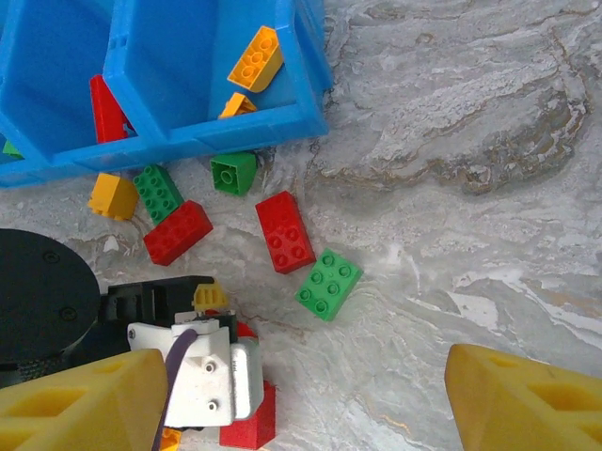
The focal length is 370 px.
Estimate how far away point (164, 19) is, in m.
0.34
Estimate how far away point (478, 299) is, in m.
0.26
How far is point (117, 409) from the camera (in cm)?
7.1
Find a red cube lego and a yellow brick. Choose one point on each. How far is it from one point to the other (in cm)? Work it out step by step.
Red cube lego: at (289, 246), depth ≈ 30.4 cm
Yellow brick: at (114, 199), depth ≈ 37.4 cm
Difference across the image ≈ 18.7 cm
Depth difference = 37.4 − 30.4 = 7.0 cm
Straight-line distance = √(difference across the image² + depth difference²) = √(18.7² + 7.0²) = 20.0 cm
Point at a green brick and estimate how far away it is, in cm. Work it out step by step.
Location: (333, 277)
Edges: (311, 311), (344, 259)
Size in the image = √((344 − 311)² + (311 − 259)²) = 62 px
Real size ≈ 4.7 cm
Depth = focal length × real size / size in the image = 370 × 4.7 / 62 = 28.0 cm
